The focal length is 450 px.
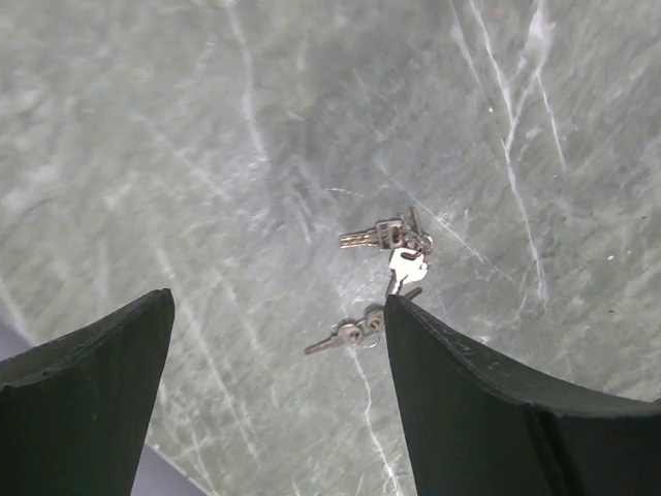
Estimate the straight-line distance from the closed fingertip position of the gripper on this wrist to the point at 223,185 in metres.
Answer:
0.154

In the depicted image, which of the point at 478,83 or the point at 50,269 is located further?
the point at 50,269

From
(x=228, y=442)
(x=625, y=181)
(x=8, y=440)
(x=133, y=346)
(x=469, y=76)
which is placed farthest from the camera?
(x=228, y=442)

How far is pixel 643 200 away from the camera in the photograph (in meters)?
0.287

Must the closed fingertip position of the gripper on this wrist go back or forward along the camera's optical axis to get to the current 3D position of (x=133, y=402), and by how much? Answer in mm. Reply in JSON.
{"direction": "back", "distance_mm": 37}

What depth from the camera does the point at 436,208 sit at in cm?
28.8

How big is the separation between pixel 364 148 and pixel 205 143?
0.098 meters

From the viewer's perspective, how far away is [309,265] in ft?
0.984

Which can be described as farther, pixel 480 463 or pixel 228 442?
pixel 228 442

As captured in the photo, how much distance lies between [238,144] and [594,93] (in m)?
0.209

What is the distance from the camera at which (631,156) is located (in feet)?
0.910

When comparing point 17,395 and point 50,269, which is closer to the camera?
point 17,395

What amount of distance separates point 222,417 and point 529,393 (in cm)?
31.3

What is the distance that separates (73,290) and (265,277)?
0.462 ft

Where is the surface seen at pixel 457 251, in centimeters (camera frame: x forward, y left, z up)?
(29.7, -8.1, -0.2)

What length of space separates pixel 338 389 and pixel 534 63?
0.811ft

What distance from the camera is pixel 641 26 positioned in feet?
0.834

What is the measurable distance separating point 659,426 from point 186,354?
318 millimetres

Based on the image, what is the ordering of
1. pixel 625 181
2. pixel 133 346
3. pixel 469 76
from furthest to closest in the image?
pixel 625 181 > pixel 469 76 > pixel 133 346

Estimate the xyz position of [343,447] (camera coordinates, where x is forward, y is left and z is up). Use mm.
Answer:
(352, -10, -158)

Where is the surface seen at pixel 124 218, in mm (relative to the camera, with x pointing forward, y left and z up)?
(289, 138, 20)

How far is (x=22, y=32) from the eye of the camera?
0.821 ft

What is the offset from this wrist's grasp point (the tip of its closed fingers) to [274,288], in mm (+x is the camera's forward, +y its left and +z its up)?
(157, 22, -10)

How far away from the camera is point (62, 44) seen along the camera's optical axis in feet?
0.829

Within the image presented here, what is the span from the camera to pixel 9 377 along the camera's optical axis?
0.072 m

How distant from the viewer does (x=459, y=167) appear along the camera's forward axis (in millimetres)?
279

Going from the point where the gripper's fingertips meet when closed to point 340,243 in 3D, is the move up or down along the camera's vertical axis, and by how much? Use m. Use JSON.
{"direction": "up", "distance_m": 0.021}
